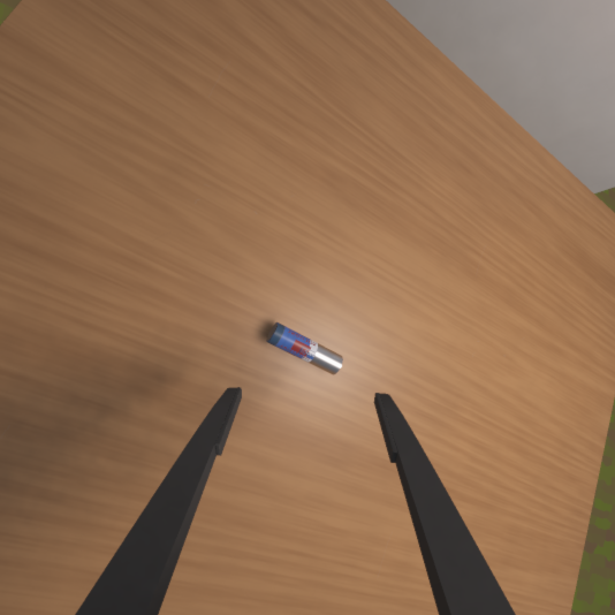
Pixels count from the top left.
* **depth of the battery near x=304, y=348:** 228mm
* **the spot at x=215, y=139 distance from viewpoint:** 230mm
* **the spot at x=540, y=472 depth (from camera):** 336mm
* **distant one of the spot at x=499, y=142, the spot at x=410, y=291:** The spot at x=499, y=142
* **proximity winner the spot at x=561, y=153 vs the spot at x=312, y=24:** The spot at x=312, y=24
